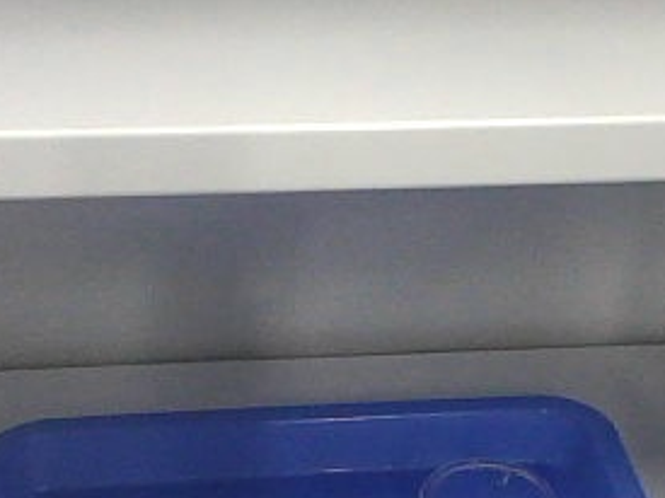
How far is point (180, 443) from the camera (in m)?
0.627
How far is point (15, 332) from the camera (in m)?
0.743
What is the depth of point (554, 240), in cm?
74.5
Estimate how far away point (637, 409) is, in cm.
70.1
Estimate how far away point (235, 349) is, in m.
0.761
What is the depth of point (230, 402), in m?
0.710
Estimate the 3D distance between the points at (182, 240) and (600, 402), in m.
0.271
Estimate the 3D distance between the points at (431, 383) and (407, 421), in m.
0.091
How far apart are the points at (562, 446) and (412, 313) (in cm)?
16.2
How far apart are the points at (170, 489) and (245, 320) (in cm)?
15.8
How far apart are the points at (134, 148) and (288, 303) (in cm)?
44.2
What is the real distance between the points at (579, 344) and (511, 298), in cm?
5.5
